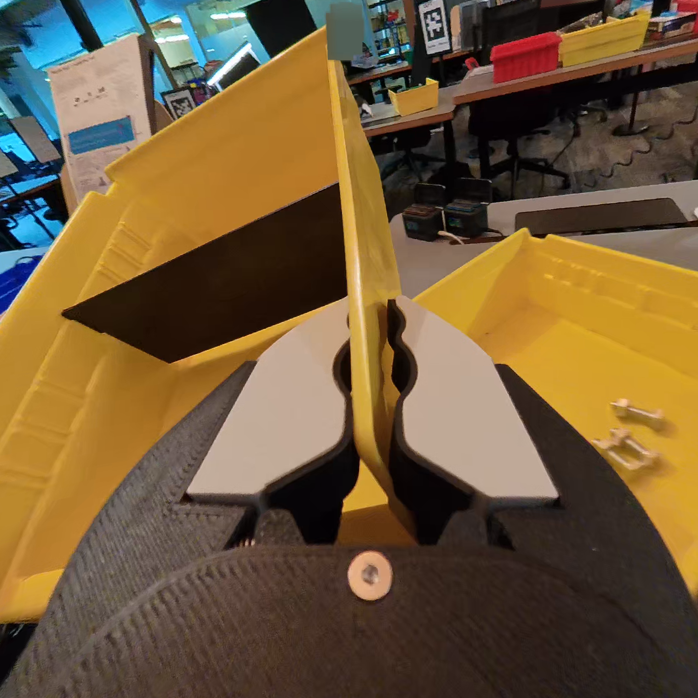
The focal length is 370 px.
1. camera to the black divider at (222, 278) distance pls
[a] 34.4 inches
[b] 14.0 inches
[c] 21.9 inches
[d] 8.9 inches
[d]
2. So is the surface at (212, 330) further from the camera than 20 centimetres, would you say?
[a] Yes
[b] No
[a]
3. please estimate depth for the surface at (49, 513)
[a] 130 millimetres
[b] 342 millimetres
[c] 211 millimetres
[c]
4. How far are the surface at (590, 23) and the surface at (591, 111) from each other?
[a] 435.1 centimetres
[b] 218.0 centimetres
[b]
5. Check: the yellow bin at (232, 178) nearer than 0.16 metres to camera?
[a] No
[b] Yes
[a]
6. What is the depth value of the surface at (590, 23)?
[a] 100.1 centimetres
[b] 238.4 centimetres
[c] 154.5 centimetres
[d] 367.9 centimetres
[c]
